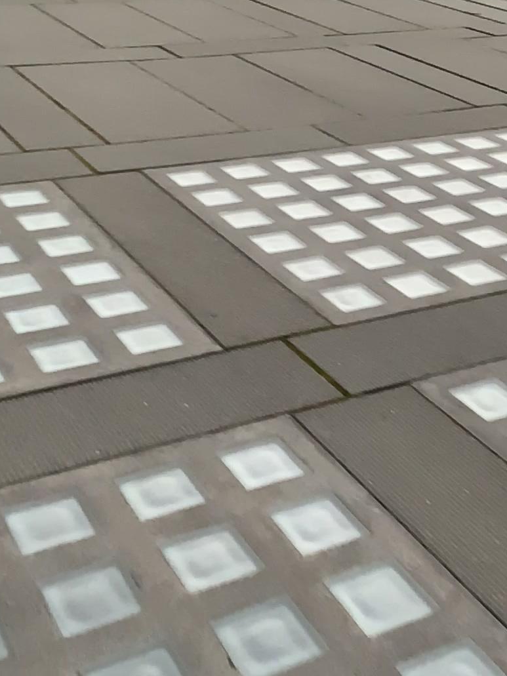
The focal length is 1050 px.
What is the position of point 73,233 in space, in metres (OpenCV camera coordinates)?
(-0.68, -0.39, 3.96)

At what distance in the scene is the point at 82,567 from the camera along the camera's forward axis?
228 cm

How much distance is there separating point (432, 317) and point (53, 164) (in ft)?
6.70

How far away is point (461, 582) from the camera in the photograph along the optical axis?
227 cm

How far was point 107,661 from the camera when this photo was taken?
2051 millimetres

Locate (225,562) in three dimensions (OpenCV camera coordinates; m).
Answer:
(-0.06, 0.49, 2.33)

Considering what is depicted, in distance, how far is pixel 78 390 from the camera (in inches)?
117

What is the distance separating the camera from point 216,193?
4420 millimetres

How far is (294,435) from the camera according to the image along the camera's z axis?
2785mm

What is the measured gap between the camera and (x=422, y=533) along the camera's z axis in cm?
242

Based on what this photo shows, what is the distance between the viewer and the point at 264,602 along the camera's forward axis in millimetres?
2210

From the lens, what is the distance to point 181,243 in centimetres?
392

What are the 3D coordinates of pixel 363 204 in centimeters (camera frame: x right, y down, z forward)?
(46, -57, 439)
